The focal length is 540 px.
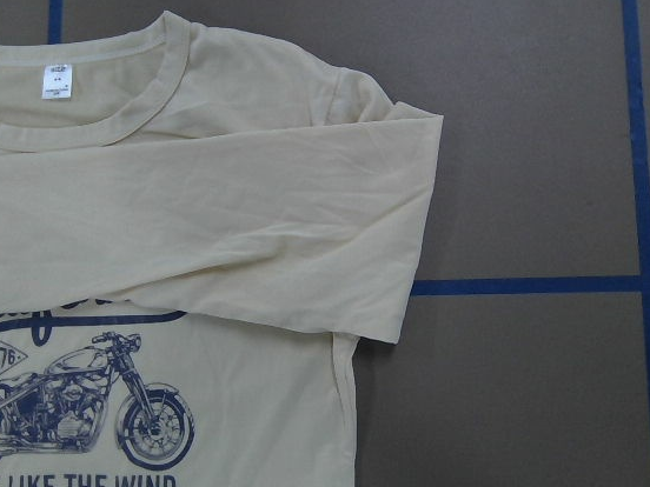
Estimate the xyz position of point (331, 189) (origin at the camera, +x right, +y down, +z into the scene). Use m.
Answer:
(0.004, -0.035, 0.353)

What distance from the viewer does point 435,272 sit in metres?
0.35

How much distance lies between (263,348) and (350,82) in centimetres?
18.4

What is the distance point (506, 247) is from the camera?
348 mm

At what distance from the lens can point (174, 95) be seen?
0.38 metres

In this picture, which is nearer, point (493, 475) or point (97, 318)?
point (493, 475)

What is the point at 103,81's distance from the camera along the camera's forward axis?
386 millimetres

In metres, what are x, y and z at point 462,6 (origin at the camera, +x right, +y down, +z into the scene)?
(0.093, -0.162, 0.364)

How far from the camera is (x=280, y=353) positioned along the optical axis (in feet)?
1.17

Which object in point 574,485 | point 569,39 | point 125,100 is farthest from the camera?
point 125,100

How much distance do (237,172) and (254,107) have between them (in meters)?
0.05

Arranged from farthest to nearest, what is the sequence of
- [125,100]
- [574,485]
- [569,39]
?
1. [125,100]
2. [569,39]
3. [574,485]

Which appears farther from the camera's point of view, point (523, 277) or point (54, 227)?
point (54, 227)

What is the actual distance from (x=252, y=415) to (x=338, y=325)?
0.08 m

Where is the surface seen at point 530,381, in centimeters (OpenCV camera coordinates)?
(12.9, 8.7, 34.0)

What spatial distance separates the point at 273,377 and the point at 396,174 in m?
0.15

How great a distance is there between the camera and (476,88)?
359mm

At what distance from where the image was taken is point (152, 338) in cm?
36.7

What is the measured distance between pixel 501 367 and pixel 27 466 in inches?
12.45

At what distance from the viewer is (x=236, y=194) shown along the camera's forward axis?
14.36 inches

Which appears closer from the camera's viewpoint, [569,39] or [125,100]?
[569,39]

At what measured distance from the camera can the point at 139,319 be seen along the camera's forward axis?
36.8cm

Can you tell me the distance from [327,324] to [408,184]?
0.10 meters
